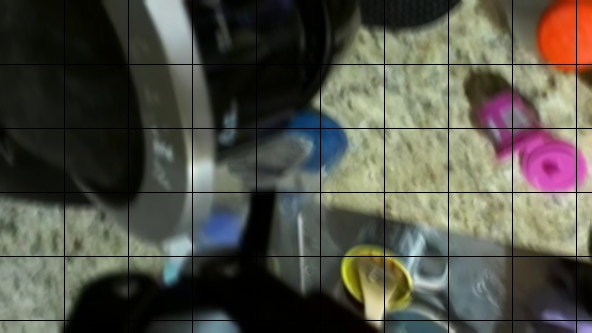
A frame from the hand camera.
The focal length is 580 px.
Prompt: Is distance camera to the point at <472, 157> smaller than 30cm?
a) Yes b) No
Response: b) No

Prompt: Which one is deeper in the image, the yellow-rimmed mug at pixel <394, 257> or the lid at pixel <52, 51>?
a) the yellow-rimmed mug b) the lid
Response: a) the yellow-rimmed mug

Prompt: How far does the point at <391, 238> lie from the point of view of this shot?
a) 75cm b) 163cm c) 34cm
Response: a) 75cm

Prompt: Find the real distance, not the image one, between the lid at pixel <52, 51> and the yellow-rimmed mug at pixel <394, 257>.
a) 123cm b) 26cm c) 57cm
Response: c) 57cm

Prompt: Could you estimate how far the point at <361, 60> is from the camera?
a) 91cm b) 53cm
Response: b) 53cm

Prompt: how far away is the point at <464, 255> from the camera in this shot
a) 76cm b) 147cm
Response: a) 76cm

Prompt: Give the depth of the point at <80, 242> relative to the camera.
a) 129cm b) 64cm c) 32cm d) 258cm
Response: b) 64cm

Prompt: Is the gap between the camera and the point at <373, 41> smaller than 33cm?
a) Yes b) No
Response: b) No

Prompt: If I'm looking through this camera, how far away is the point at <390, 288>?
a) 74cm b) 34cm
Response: a) 74cm

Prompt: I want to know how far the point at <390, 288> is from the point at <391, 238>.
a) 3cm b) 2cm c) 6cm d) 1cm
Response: c) 6cm

